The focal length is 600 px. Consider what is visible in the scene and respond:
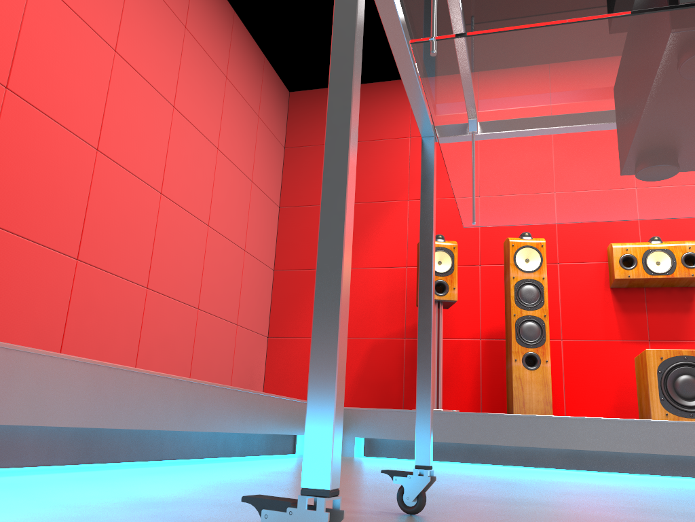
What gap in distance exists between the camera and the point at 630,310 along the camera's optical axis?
3718mm

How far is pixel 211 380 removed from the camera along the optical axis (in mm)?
3537

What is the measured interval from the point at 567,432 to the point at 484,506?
199cm

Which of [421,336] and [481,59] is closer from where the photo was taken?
[481,59]

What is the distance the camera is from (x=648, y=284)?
12.0 ft

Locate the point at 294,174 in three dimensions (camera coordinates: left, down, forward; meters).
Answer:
(0.41, -0.67, 4.65)

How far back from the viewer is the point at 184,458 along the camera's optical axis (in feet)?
7.02

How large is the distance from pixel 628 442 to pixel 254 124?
119 inches

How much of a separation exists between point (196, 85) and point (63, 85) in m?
1.10

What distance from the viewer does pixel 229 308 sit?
12.4 feet

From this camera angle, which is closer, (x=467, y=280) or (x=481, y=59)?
(x=481, y=59)

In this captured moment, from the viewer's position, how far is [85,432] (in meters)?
1.66

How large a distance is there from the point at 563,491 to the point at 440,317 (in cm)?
193

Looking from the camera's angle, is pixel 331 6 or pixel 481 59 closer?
pixel 481 59

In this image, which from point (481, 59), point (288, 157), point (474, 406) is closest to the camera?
point (481, 59)

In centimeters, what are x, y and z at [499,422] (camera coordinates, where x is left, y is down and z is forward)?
(-76, 80, 300)

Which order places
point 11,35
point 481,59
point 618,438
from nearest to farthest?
point 481,59
point 11,35
point 618,438

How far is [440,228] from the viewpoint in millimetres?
4206

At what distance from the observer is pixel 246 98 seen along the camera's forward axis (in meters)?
4.10

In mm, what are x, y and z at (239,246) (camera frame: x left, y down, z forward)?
(705, -96, 3944)

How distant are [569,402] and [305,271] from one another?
77.8 inches

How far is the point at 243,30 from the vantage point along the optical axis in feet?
13.4

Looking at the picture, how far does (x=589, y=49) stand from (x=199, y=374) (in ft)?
10.3
